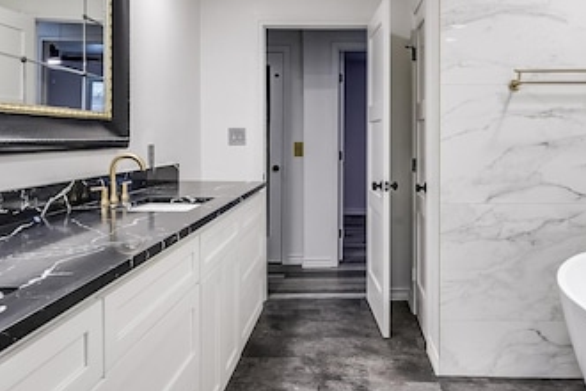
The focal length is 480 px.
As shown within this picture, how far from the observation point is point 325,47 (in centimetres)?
412

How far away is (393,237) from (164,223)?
2.14m

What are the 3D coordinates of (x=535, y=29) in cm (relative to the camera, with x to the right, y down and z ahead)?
(124, -84, 220)

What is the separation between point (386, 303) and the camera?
9.53 feet

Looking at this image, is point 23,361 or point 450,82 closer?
point 23,361

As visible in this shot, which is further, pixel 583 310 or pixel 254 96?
pixel 254 96

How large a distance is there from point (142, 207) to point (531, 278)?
75.6 inches

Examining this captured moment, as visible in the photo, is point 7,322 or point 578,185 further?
point 578,185

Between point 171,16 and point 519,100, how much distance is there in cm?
209

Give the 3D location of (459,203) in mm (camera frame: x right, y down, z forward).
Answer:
(861, 35, 2391)

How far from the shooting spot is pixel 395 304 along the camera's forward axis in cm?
359

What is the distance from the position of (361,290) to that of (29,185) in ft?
8.56

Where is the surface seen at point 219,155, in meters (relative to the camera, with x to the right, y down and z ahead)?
(-0.52, -0.31, 3.58)

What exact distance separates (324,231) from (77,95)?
8.97 ft

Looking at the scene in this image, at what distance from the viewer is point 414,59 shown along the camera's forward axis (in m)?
3.07

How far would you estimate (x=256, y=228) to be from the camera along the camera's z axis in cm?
301

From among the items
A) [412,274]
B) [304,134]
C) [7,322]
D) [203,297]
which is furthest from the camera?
[304,134]

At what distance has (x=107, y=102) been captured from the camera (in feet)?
7.30

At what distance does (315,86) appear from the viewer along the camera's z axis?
13.8 ft

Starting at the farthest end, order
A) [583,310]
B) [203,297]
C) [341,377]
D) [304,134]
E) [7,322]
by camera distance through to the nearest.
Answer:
[304,134], [341,377], [203,297], [583,310], [7,322]

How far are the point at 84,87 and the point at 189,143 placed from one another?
127 cm

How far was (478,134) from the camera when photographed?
232 centimetres

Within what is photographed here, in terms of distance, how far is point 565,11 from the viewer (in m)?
2.16
